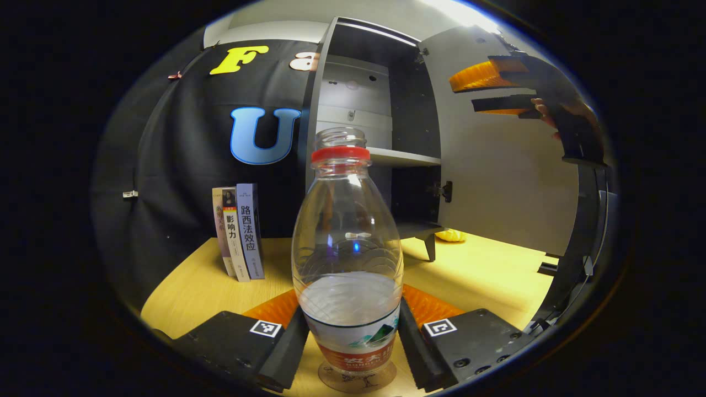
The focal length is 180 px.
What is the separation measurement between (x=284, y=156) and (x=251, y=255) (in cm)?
48.9

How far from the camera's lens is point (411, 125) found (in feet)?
1.802

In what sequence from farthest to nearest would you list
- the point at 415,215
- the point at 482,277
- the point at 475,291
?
the point at 415,215
the point at 482,277
the point at 475,291

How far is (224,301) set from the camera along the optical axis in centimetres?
24.0

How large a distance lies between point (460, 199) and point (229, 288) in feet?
2.015

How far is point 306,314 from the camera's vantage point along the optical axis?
0.075 meters

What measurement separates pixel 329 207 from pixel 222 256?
0.587 m

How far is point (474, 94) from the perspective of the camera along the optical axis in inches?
10.82

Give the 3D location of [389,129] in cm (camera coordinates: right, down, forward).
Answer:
(15.2, -33.3, 65.8)

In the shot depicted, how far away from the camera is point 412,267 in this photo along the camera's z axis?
457mm

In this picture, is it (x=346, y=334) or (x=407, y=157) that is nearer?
(x=346, y=334)

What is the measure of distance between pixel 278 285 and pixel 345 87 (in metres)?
0.794

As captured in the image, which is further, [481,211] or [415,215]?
[415,215]

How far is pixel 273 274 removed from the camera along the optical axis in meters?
0.398

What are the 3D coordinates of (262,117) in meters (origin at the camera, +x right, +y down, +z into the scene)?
(-0.385, -0.413, 0.611)

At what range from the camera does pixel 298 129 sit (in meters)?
0.688

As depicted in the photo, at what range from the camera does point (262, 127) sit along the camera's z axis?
2.029 feet

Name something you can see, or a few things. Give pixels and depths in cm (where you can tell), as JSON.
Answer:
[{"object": "round coaster", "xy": [357, 381]}, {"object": "wooden table", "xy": [486, 275], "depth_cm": 34.8}, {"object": "bottle", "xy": [348, 259], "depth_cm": 7.2}, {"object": "cabinet", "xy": [358, 105], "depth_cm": 60.2}]
